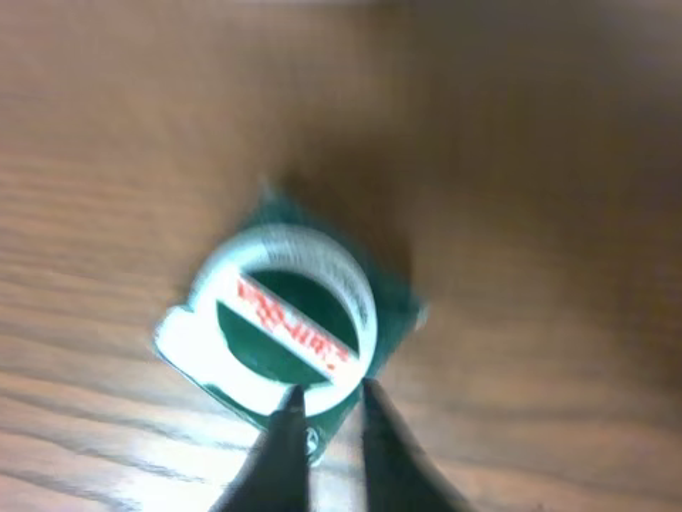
Could you work out the distance between the surface at (630, 144) and the surface at (547, 357)? I need it in inches.
3.3 in
How far into the scene is the surface at (192, 164), counting from the camera? I need it in inches.
6.4 in
What's the range from the camera to the surface at (630, 144)? I need it in inches.
6.8 in
Depth to the surface at (435, 302), please. I need it in inches.
6.6 in
camera to the surface at (56, 61) distance pls
I need it in inches.
6.4 in
Does the gap between the lens and the surface at (419, 255) exceed 4.3 in?
yes
Check: the surface at (547, 357) nearer than 20 in to camera?
yes
